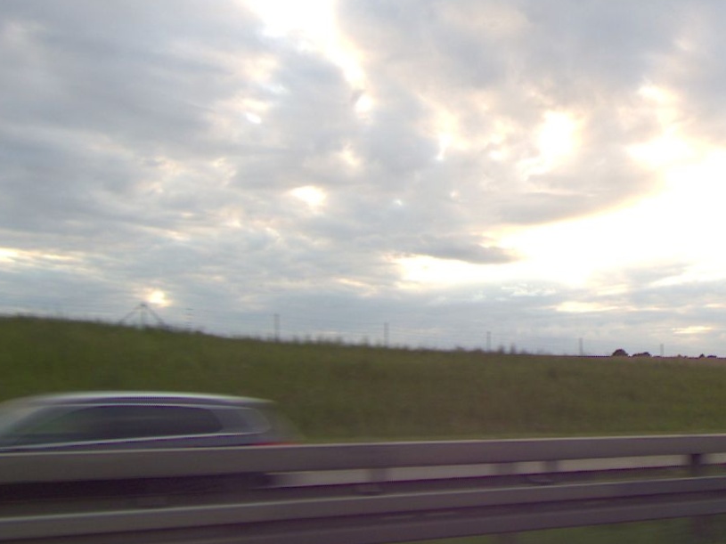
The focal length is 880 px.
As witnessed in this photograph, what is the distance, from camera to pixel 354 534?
18.7 feet

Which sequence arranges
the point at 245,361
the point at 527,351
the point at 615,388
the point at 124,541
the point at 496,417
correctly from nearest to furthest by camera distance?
the point at 124,541
the point at 496,417
the point at 245,361
the point at 615,388
the point at 527,351

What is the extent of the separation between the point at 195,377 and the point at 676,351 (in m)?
25.7

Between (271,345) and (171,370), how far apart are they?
6.30 m

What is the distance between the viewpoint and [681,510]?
665cm

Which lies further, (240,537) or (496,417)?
(496,417)

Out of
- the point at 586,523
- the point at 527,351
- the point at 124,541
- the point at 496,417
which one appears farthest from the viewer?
the point at 527,351

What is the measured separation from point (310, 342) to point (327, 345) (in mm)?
653

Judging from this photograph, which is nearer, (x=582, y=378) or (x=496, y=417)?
(x=496, y=417)

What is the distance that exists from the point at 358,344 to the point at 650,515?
30.0 meters

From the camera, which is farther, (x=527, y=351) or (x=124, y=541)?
(x=527, y=351)

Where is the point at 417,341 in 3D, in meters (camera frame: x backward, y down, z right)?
(-38.15, 2.86, 2.39)

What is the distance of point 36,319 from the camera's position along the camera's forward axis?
32752 mm

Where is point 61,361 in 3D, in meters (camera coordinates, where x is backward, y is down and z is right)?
(-26.84, 2.52, -8.39)

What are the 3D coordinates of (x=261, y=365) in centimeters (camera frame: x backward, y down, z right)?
(-2905, 292, -316)

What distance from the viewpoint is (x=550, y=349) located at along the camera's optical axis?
40494 millimetres

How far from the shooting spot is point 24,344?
28.4 m

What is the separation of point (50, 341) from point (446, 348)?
1690cm

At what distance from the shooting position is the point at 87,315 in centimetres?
3364

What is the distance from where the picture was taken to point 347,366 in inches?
1175

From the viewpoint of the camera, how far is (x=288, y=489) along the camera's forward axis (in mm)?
10270

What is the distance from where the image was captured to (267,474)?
5709 millimetres

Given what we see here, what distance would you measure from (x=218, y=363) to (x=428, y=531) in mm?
23853
